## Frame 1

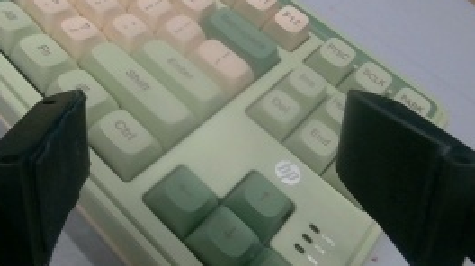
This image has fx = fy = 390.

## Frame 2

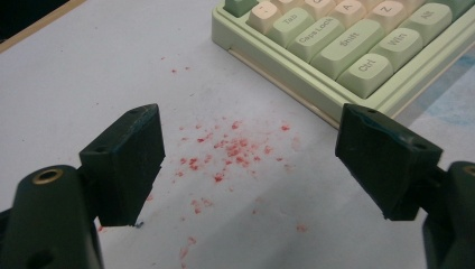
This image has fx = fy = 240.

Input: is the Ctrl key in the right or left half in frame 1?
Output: left
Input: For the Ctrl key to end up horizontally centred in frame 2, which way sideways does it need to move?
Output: left
